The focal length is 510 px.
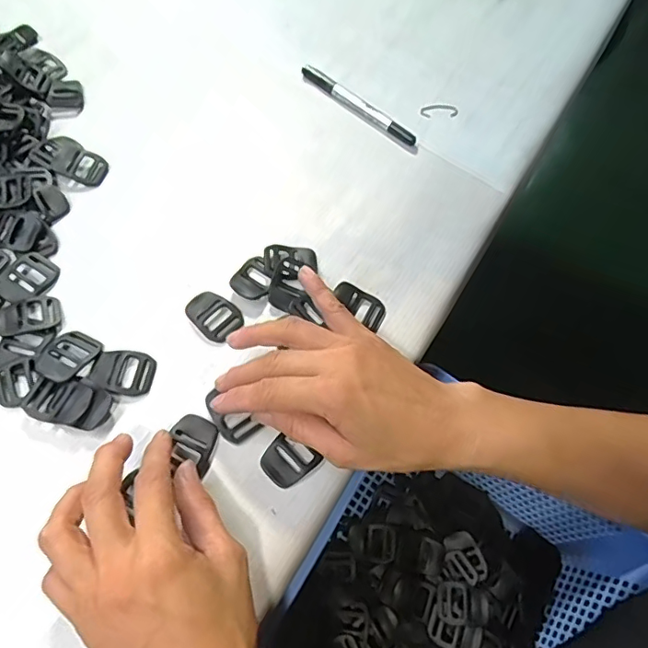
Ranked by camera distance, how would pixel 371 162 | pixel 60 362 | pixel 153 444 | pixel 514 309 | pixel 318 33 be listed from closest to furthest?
pixel 153 444
pixel 60 362
pixel 371 162
pixel 318 33
pixel 514 309

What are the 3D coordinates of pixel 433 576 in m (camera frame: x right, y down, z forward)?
(0.087, 0.201, 0.416)

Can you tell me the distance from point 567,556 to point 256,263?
366 millimetres

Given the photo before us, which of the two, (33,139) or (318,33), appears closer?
(33,139)

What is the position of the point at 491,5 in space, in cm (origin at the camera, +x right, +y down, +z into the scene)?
(19.9, -37.8, 60.9)

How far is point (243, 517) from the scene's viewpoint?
295mm

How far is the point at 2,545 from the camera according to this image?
27.8 centimetres

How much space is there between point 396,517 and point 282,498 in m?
0.171

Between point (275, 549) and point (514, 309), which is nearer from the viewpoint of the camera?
point (275, 549)

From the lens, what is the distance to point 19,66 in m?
0.426

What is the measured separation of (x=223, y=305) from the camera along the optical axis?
35.2 centimetres

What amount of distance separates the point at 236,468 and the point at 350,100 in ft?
1.101

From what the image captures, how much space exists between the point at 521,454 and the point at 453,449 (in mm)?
39

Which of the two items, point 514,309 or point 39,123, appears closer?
point 39,123

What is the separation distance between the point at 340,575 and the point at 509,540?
15.6cm

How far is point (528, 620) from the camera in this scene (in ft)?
1.353

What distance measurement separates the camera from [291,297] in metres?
0.359

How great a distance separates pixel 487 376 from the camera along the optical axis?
0.858 m

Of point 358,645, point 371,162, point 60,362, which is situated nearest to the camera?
point 60,362

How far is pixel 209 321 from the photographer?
34.8cm

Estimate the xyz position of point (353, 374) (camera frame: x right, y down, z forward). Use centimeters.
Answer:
(1.6, 2.6, 26.9)

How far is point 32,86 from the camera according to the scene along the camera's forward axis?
43.3 centimetres

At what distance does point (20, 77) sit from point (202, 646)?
1.485 feet
